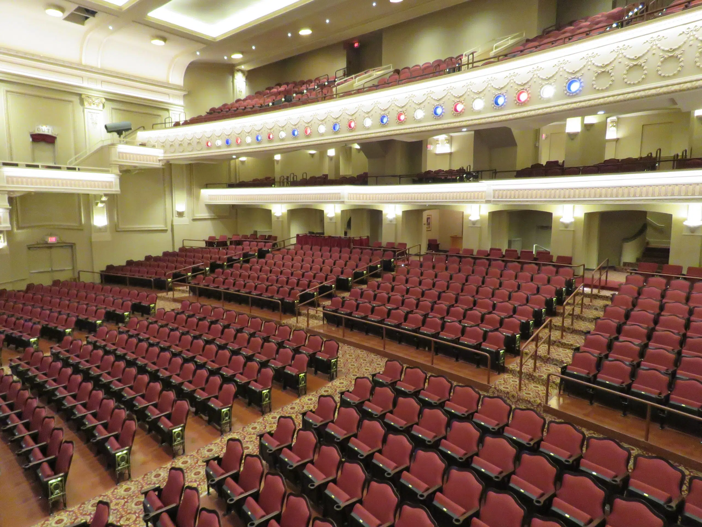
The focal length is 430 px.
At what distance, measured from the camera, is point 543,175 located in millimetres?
12164

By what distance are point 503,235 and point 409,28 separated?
927 cm

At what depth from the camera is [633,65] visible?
8.62 metres

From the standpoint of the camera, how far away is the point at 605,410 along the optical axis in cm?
583

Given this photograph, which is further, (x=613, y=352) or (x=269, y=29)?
(x=269, y=29)

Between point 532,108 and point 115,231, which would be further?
point 115,231

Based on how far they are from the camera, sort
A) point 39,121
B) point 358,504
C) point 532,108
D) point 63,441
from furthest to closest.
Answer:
point 39,121, point 532,108, point 63,441, point 358,504

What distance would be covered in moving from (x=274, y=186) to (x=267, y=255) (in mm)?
4601

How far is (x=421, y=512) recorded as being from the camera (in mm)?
3578

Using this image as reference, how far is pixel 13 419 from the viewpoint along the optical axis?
623 centimetres

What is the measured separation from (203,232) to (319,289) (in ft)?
35.4

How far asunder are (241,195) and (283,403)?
45.0ft

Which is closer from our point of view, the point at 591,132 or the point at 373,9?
the point at 591,132

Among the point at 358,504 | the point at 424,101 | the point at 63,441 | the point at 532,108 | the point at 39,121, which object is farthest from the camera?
the point at 39,121

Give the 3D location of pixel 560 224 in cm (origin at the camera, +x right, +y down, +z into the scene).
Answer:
(585, -108, 1199)

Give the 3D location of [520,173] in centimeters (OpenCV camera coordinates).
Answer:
(506, -269, 1288)

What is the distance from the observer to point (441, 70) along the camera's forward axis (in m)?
11.9

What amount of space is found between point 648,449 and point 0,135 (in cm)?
1831

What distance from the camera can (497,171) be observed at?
571 inches

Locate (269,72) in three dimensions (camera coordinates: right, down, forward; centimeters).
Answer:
(-421, -985, 2227)

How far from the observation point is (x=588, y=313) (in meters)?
8.88

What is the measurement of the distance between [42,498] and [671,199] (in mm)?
12287

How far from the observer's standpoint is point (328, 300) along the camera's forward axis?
38.6ft
